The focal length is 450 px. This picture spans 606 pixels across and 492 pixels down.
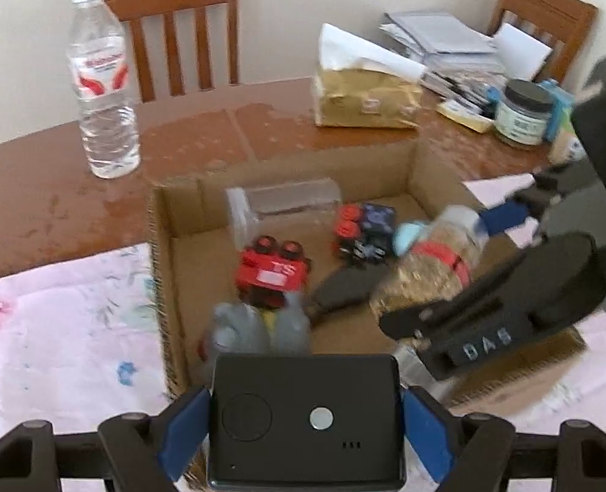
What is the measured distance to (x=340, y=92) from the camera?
0.528 m

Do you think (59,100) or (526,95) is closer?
(526,95)

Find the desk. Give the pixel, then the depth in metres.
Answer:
(10, 193), 0.462 metres

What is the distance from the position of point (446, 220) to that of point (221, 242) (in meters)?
0.199

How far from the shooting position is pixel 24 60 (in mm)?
981

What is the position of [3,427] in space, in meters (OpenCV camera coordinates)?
(-0.223, 0.128, 0.261)

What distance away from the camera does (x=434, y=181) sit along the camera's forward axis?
0.402 metres

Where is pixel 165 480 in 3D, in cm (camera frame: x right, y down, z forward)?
(-2.5, 4.1, 6.9)

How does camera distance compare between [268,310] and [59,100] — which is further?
[59,100]

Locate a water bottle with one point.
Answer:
[105, 80]

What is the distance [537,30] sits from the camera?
1.179 meters

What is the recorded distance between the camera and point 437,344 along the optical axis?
0.174 m

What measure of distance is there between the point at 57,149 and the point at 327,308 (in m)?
0.434

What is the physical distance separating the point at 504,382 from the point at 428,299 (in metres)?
0.066

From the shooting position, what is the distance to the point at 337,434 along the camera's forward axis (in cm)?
13.6

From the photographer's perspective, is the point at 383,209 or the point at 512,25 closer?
the point at 383,209

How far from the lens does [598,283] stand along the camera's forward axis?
13.6 centimetres

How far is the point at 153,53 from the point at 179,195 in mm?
916

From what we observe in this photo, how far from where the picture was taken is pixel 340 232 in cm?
36.2
